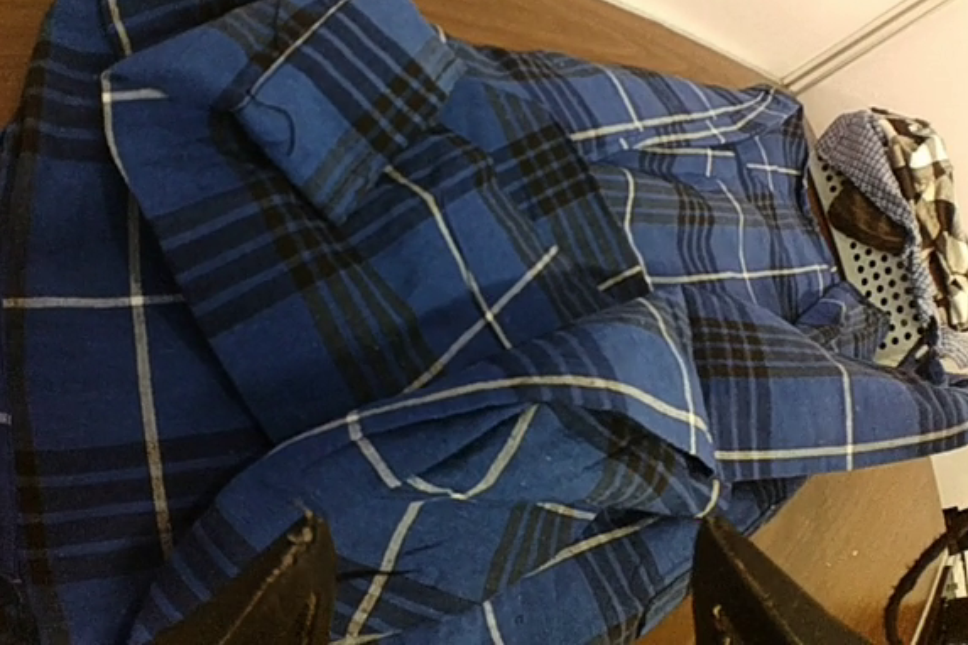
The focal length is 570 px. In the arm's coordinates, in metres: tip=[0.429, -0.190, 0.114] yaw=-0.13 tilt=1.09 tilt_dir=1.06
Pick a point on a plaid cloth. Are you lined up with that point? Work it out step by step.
Plaid cloth: pixel (505, 314)
Going straight down, the gripper lands at: (344, 548)
Gap right in the image: about 0.052 m
Gap up in the image: about 0.091 m
Image right, in the arm's axes = (cos(yaw), sin(yaw)) = (cos(-0.13), sin(-0.13)) = (0.992, -0.130)
Image up, in the arm's axes = (-sin(yaw), cos(yaw)) = (0.130, 0.992)
Move = gap right * image right + gap up * image up = 0.052 * (0.992, -0.130) + 0.091 * (0.130, 0.992) = (0.063, 0.084) m
New position = tip + move = (0.429, -0.190) + (0.063, 0.084) = (0.492, -0.106) m
Distance to move = sqrt(0.063^2 + 0.084^2) = 0.105 m
Lined up (within 0.02 m)? 0.105 >= 0.02, so no
